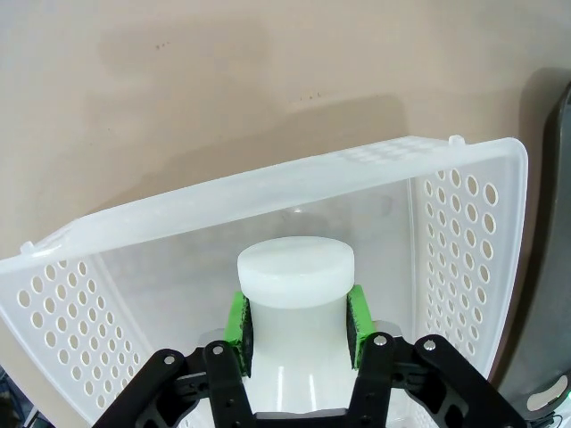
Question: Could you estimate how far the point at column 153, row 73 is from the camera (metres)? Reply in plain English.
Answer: About 0.133 metres from the camera.

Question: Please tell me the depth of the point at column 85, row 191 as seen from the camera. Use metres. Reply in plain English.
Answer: That's 0.152 metres.

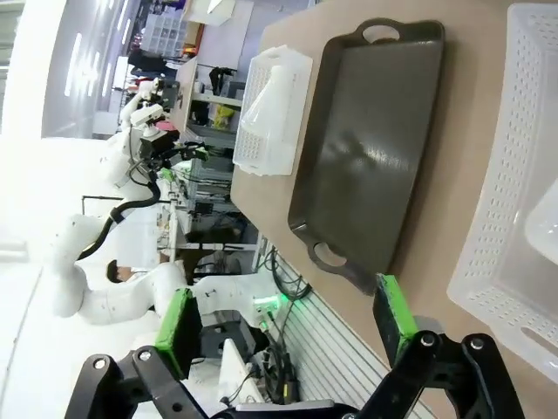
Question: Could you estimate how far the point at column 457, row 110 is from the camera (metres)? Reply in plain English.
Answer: About 0.330 metres from the camera.

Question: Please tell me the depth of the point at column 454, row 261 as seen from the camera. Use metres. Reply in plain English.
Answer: That's 0.332 metres.

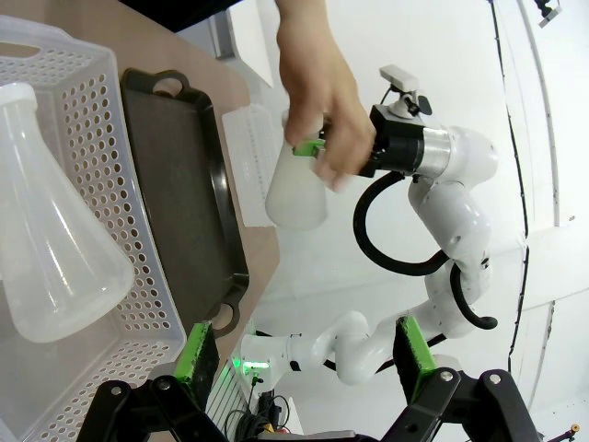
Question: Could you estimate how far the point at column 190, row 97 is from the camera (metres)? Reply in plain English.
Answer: About 0.536 metres from the camera.

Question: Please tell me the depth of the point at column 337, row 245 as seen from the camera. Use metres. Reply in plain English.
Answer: That's 1.781 metres.

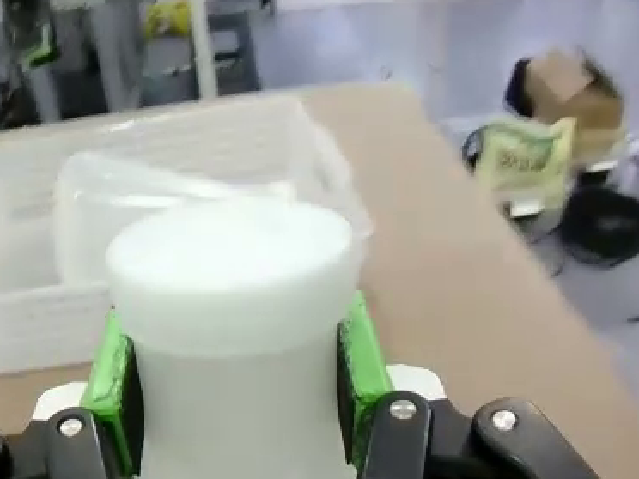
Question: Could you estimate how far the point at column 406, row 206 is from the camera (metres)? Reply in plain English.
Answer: About 0.526 metres from the camera.

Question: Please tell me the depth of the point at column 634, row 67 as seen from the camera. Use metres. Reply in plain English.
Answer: That's 3.025 metres.

